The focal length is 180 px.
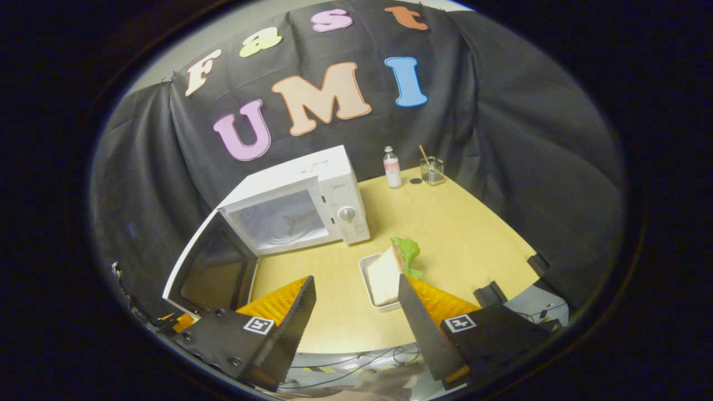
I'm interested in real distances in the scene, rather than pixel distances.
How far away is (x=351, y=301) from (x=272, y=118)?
805mm

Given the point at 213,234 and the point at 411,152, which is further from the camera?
the point at 411,152

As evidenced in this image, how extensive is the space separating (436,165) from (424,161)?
6.8cm

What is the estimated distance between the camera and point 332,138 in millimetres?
732

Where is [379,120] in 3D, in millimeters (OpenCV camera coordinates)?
(100, -425, 706)

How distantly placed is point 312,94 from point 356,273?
754 millimetres

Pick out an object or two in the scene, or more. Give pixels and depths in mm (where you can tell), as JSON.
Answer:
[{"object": "microwave oven", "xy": [312, 200]}, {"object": "wooden tabletop", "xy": [445, 223], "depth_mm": 505}, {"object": "sandwich", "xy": [387, 273], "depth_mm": 324}]

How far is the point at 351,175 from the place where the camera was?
404mm

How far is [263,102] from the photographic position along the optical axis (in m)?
0.56

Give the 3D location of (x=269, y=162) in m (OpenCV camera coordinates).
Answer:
(-0.409, -0.226, 0.746)

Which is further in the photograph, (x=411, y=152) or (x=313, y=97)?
(x=411, y=152)

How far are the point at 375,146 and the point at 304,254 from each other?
59.9 centimetres

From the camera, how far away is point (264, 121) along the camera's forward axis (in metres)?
0.62

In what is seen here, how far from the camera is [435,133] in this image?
75.2cm

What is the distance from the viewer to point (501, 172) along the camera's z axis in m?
0.72

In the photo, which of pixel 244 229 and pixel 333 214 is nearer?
pixel 333 214

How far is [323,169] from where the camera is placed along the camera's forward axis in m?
0.45

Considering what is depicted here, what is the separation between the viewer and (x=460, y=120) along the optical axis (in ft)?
2.37
